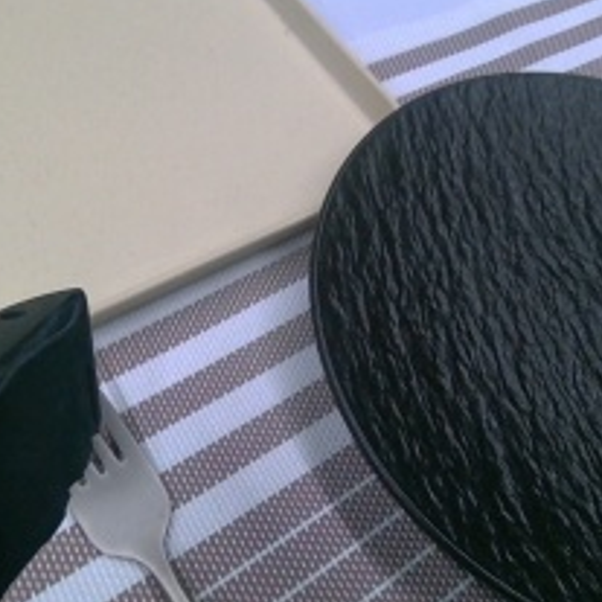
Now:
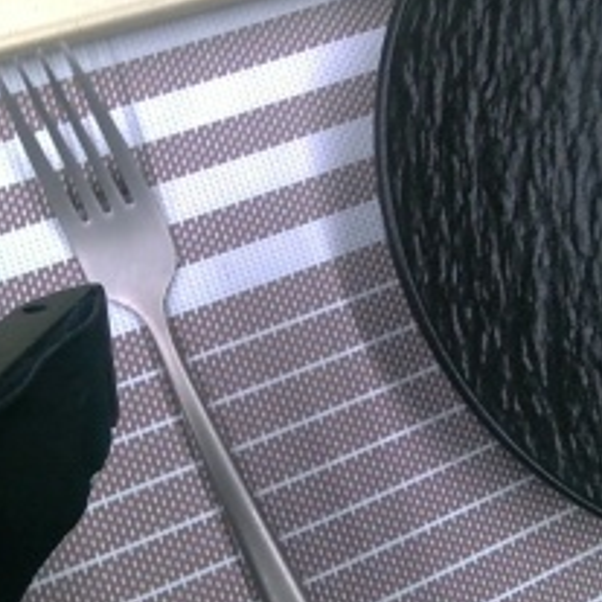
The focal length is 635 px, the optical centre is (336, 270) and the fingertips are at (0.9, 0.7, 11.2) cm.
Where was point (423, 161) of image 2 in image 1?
[364, 363]
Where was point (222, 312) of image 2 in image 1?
[220, 543]
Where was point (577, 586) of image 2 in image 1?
out of view
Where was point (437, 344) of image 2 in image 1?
[418, 513]
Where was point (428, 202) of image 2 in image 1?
[378, 395]
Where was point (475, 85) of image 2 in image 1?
[390, 298]
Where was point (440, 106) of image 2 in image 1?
[366, 319]
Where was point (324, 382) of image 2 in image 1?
[329, 590]
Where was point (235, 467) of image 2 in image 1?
out of view
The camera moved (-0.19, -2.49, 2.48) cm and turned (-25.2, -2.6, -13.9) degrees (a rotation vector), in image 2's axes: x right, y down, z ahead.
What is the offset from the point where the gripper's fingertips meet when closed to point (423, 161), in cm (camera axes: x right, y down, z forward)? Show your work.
In image 1: (364, 363)
Lens distortion: small
Without the rotation = (364, 363) rotated by (25.2, 2.6, 13.9) degrees = (406, 88)
Disparity in y = 88 - 161 = -73 px
Pixels from centre = 88 - 270 = -182 px
Depth = (focal length * move down - pixels from centre * move ahead) / disparity = (635 * (-2.49) - (-182) * 2.48) / (-73) = (-1581.15 - (-451.36)) / (-73) = -1129.79 / (-73) = 15.5 cm
Right of the camera = (x - centre x) * depth / focal length = (423 - 336) * 15.5 / 635 = 2.1 cm
Down from the camera = (y - centre y) * depth / focal length = (161 - 270) * 15.5 / 635 = -2.7 cm
From the fingertips = (right, down, depth) - fingertips = (2.1, -2.7, 15.5) - (0.9, 0.7, 11.2) = (1.2, -3.4, 4.3) cm
Between the fingers? no
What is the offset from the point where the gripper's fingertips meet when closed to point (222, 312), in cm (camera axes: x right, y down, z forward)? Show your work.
In image 1: (220, 543)
Lens distortion: small
Without the rotation = (220, 543) rotated by (25.2, 2.6, 13.9) degrees = (232, 221)
Disparity in y = 221 - 312 = -91 px
Pixels from centre = 221 - 270 = -49 px
Depth = (focal length * move down - pixels from centre * move ahead) / disparity = (635 * (-2.49) - (-49) * 2.48) / (-91) = (-1581.15 - (-121.52)) / (-91) = -1459.63 / (-91) = 16.0 cm
Right of the camera = (x - centre x) * depth / focal length = (222 - 336) * 16.0 / 635 = -2.9 cm
Down from the camera = (y - centre y) * depth / focal length = (312 - 270) * 16.0 / 635 = 1.1 cm
From the fingertips = (right, down, depth) - fingertips = (-2.9, 1.1, 16.0) - (0.9, 0.7, 11.2) = (-3.8, 0.4, 4.8) cm
Between the fingers? no
